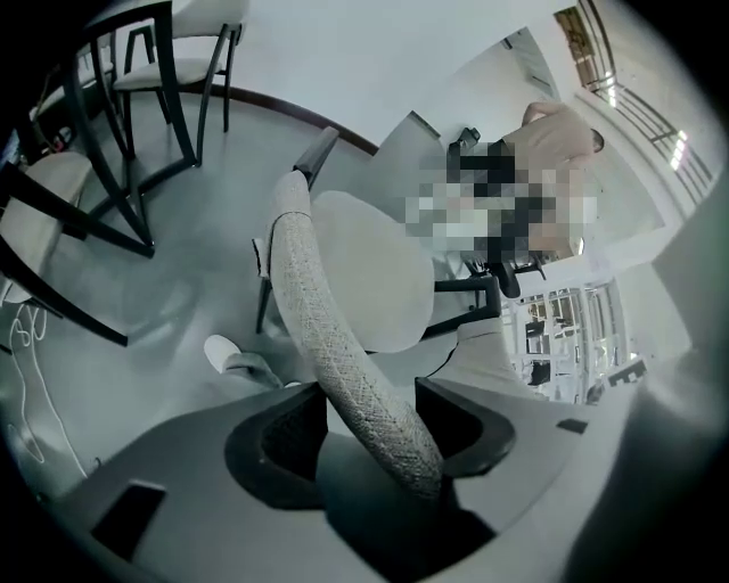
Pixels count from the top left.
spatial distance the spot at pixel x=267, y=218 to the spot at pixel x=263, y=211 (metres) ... 0.042
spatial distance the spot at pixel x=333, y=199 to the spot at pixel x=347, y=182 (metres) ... 0.846
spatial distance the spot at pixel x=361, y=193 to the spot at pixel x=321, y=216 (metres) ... 0.908
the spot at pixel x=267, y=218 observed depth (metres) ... 0.679
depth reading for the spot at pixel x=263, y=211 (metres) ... 0.675
